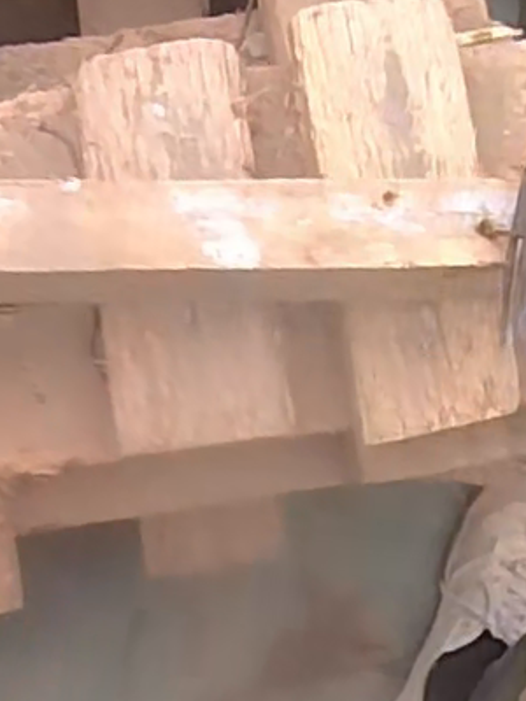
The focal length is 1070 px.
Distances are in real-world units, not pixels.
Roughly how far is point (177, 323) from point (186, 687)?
0.433 metres

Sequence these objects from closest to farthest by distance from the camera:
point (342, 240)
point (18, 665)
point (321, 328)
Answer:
point (342, 240), point (321, 328), point (18, 665)

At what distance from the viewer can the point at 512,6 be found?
0.940 m

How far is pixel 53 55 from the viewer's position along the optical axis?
0.644 metres

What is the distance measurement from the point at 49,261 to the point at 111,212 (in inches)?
1.24

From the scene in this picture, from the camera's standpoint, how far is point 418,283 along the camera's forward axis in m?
0.538

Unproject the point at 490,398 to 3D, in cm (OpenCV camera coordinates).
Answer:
(11.3, 2.4, 53.4)

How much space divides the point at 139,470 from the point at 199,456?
0.036 m

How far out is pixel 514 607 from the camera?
2.724 feet

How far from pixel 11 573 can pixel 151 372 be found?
0.149 m

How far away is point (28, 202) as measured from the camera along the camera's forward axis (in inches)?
16.83

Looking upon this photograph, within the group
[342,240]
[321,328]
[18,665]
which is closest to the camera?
[342,240]

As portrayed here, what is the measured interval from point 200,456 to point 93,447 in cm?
10.2

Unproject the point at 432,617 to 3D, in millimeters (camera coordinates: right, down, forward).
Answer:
(140, 220, 892)

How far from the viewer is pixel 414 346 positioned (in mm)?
529

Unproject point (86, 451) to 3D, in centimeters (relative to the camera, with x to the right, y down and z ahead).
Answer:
(-9.0, 5.1, 54.5)

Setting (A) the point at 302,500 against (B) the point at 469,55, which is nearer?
(B) the point at 469,55

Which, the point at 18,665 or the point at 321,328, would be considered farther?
the point at 18,665

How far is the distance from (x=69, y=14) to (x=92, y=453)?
1.105 ft

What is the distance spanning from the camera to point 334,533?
0.885 meters

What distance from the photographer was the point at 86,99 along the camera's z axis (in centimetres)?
53.4

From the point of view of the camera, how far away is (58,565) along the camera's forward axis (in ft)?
2.677

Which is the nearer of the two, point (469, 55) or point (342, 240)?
point (342, 240)
